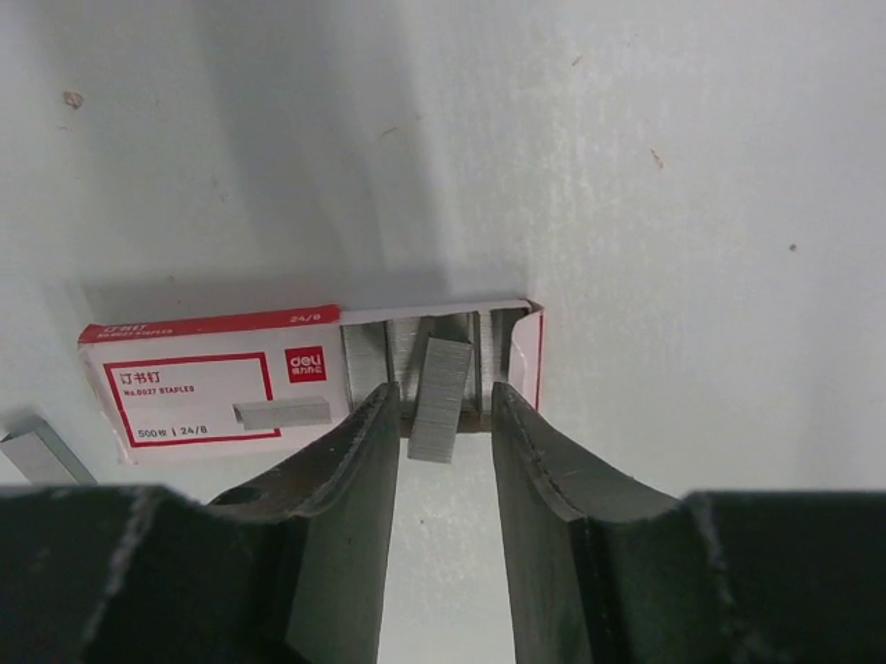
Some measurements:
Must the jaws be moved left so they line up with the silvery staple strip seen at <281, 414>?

yes

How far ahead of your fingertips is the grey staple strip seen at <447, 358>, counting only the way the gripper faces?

0.9 cm

